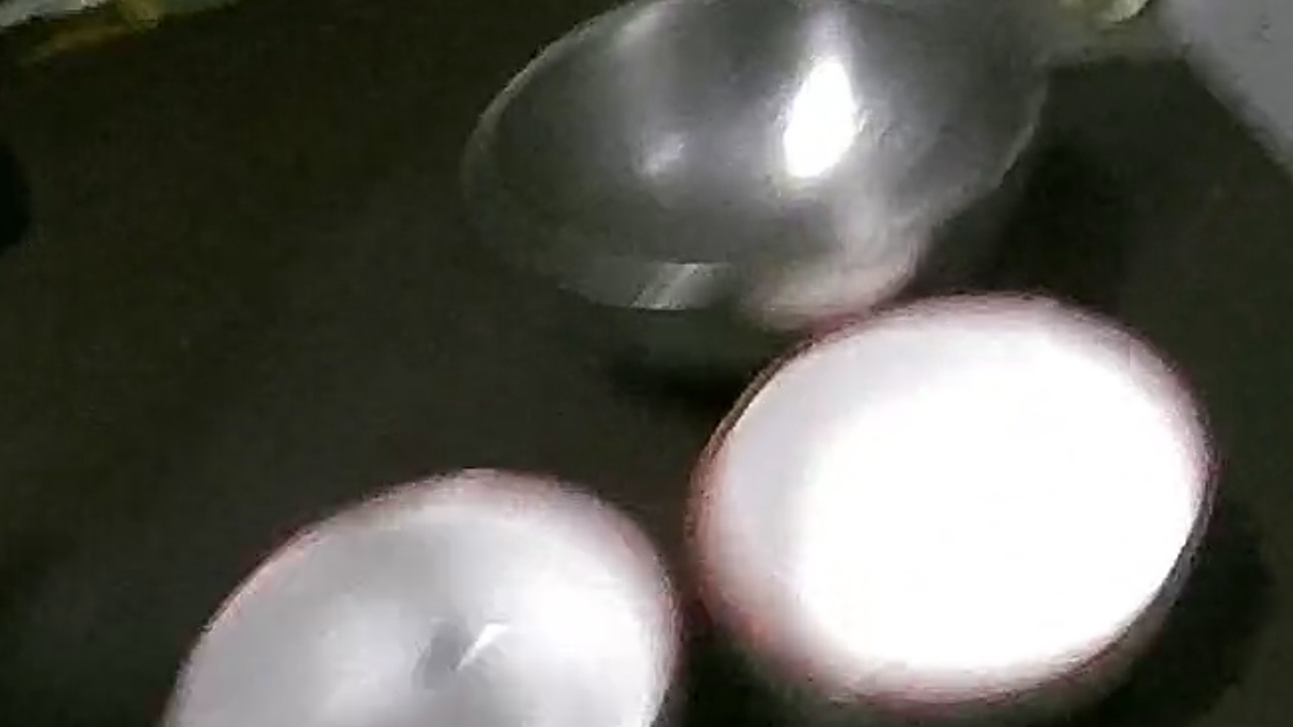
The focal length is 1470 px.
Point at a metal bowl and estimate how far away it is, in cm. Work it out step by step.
Pixel: (759, 157)
Edges: (511, 258), (1032, 46)
Size in the image = √((1032 - 511)² + (258 - 46)²) = 562 px
Real size ≈ 12.4 cm
Distance = focal length × real size / size in the image = 1470 × 12.4 / 562 = 32.4 cm
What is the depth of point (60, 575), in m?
0.33
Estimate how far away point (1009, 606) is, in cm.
23.7
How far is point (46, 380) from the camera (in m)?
0.38
